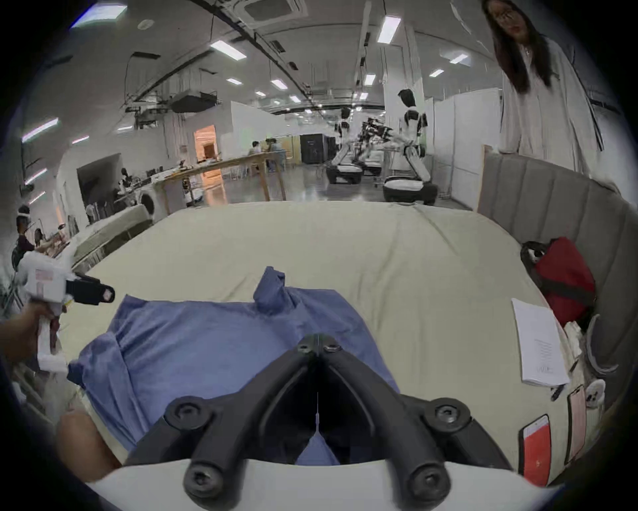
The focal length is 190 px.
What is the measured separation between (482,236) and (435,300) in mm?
454

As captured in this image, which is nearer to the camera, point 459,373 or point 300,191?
point 459,373

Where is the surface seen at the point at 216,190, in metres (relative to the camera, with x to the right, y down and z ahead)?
(-2.917, -1.838, 4.673)

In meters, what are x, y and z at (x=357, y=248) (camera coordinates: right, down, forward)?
(0.106, -0.018, 0.507)

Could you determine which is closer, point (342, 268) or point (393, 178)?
point (342, 268)

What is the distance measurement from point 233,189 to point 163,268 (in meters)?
4.854

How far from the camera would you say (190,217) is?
953 mm

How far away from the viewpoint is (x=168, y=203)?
204.4cm

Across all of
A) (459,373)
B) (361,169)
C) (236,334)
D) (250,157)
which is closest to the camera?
(459,373)

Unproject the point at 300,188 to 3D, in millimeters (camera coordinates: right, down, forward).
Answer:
(-362, -1318, 3582)

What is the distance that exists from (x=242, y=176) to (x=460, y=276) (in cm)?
715.7

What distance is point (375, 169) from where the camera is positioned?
4.206m

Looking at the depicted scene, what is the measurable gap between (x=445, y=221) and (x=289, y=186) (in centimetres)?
372.9

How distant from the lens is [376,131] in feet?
6.396

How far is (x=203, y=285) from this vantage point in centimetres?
39.7

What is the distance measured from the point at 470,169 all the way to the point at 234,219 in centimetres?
296.4

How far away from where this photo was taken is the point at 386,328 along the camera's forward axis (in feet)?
0.925

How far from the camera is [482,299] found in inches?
11.69

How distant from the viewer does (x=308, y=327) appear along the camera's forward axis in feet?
0.928

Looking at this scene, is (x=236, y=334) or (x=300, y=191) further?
(x=300, y=191)

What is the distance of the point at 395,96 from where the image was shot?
147.66 inches

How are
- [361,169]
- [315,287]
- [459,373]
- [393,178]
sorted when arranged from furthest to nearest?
[361,169], [393,178], [315,287], [459,373]

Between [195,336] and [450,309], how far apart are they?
471mm
